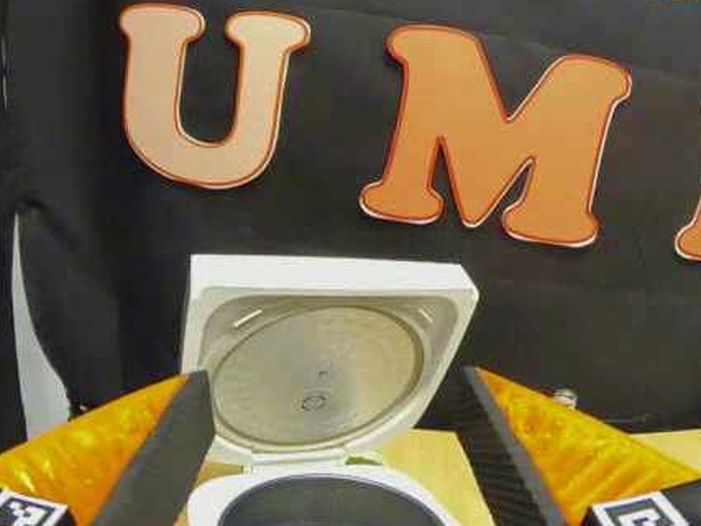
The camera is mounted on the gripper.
the spot at x=626, y=419 distance from viewpoint = 81.0 centimeters
distance camera to the spot at x=539, y=497 = 9.6 centimeters
the spot at x=531, y=120 to the spot at x=209, y=319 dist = 55.6 centimeters
proximity winner the spot at x=476, y=438 vs the spot at x=537, y=516 = the spot at x=537, y=516
